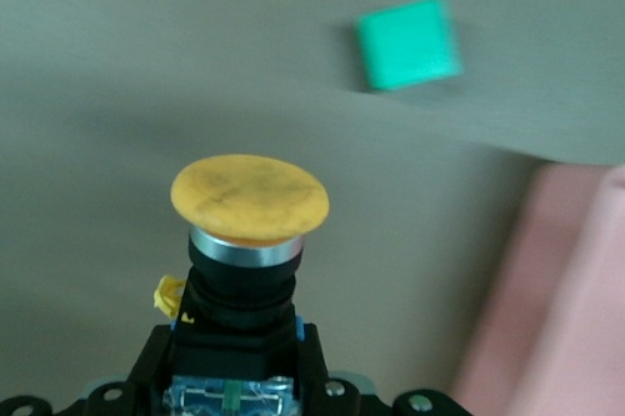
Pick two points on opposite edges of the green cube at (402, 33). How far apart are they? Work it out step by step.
Actual size ≈ 4.9 cm
Edge pixels: (396, 6), (414, 85)
Size in the image = √((414 - 396)² + (85 - 6)²) = 81 px
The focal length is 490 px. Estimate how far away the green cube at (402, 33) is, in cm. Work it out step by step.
Distance = focal length × actual size / size in the image = 490 × 4.9 / 81 = 29.6 cm
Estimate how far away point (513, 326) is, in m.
0.318
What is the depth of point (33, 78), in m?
0.377
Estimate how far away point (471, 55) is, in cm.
34.2
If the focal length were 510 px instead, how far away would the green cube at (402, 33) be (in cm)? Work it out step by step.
Distance = focal length × actual size / size in the image = 510 × 4.9 / 81 = 30.9 cm
